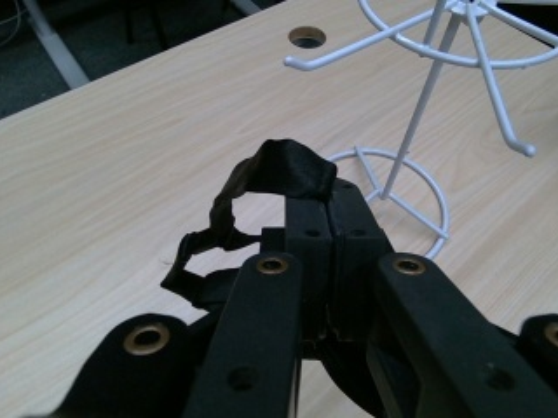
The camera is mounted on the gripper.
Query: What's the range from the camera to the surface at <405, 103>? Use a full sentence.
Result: The surface at <405, 103> appears at a camera distance of 43.1 centimetres.
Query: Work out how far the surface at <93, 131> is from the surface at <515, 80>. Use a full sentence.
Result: The surface at <93, 131> and the surface at <515, 80> are 49.8 centimetres apart.
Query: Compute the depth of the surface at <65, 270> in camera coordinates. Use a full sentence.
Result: Along the camera's viewing axis, the surface at <65, 270> is 32.1 centimetres out.
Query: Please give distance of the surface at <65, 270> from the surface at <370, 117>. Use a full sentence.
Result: Measured point to point, the surface at <65, 270> and the surface at <370, 117> are 33.4 centimetres apart.
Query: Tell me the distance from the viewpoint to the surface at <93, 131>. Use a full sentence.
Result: Seen from the camera, the surface at <93, 131> lies at a depth of 40.4 centimetres.
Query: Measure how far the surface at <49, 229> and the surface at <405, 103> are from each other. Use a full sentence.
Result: distance from the surface at <49, 229> to the surface at <405, 103> is roughly 38.7 centimetres
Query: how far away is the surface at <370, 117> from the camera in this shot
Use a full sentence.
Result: The distance from the camera to the surface at <370, 117> is 41.9 centimetres.
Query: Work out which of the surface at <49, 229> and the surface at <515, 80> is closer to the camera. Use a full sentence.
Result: When the surface at <49, 229> and the surface at <515, 80> are compared by distance to the camera, the closer is the surface at <49, 229>.
